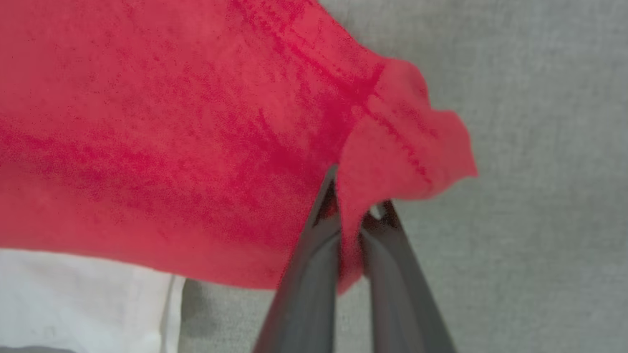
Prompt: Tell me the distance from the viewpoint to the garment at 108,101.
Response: 12.6 cm

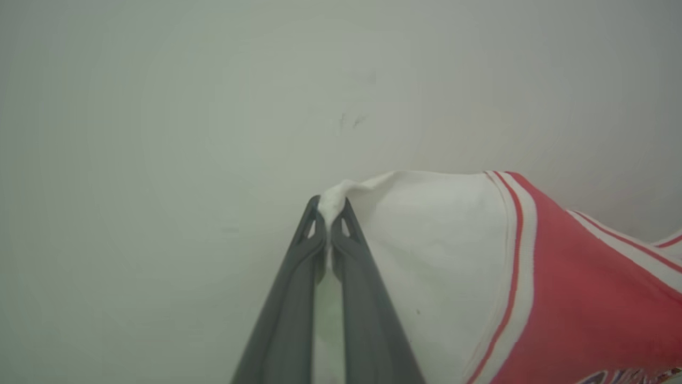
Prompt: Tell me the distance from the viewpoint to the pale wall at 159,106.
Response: 20.0 cm

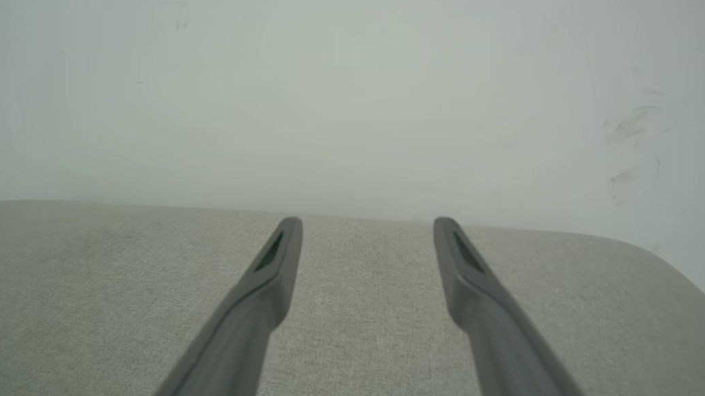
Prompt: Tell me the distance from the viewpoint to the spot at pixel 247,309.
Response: 7.6 cm

